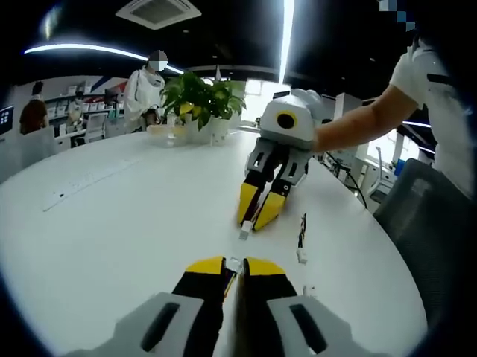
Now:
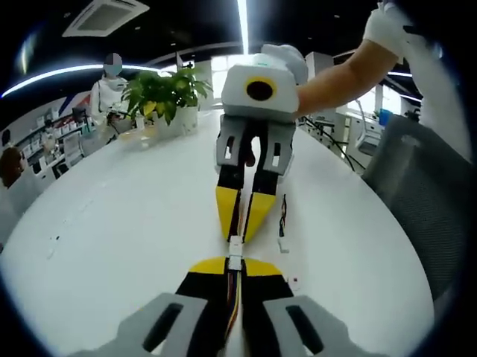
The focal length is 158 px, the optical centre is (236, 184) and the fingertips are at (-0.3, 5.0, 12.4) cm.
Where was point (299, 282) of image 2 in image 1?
[315, 290]
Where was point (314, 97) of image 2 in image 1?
[335, 134]
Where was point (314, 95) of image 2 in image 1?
[335, 133]
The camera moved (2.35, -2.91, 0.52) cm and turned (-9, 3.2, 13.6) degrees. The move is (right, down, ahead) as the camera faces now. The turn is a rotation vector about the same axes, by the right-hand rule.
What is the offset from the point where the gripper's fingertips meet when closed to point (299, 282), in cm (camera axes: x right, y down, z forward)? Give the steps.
In image 1: (315, 290)
Lens distortion: noticeable, but triangulation still works here
Without the rotation = (315, 290) rotated by (9, -3.2, -13.6) degrees = (316, 237)
Parallax in y = 237 - 282 = -45 px
Pixels from centre = 237 - 184 = 53 px
Depth = (focal length · move down - pixels from centre · move ahead) / parallax = (158 · (-2.91) - 53 · 0.52) / (-45) = (-459.78 - 27.56) / (-45) = -487.34 / (-45) = 10.8 cm
Right of the camera ≈ 5.4 cm
Down from the camera ≈ 8.4 cm
From the fingertips = (right, down, depth) - fingertips = (5.4, 8.4, 10.8) - (-0.3, 5.0, 12.4) = (5.7, 3.4, -1.6) cm
Between the fingers? no
